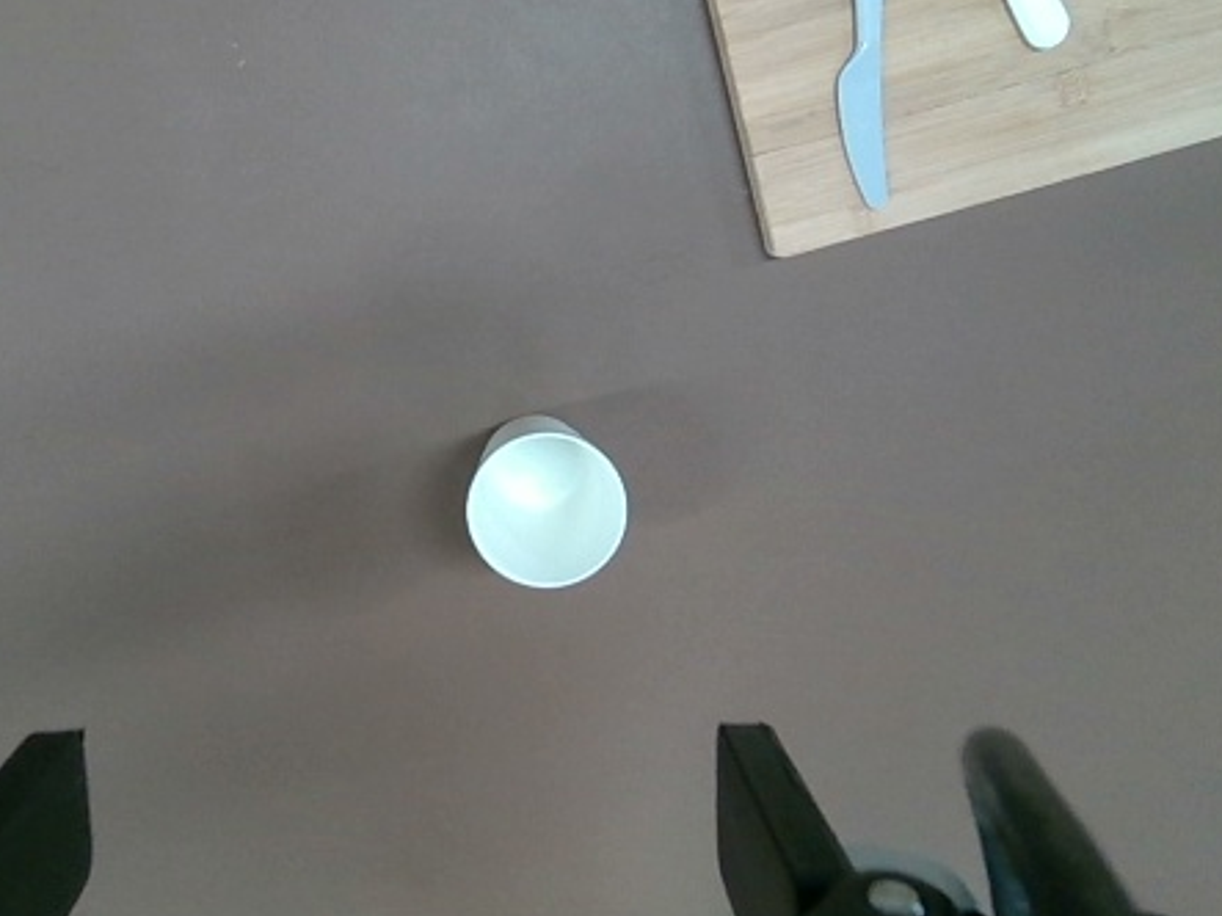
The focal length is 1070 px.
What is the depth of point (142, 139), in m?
0.554
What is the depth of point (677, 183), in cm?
56.3
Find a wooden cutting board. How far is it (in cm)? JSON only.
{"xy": [1173, 62], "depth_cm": 54.4}
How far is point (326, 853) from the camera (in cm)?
62.6
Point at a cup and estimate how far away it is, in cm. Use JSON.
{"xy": [542, 500], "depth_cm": 57.9}
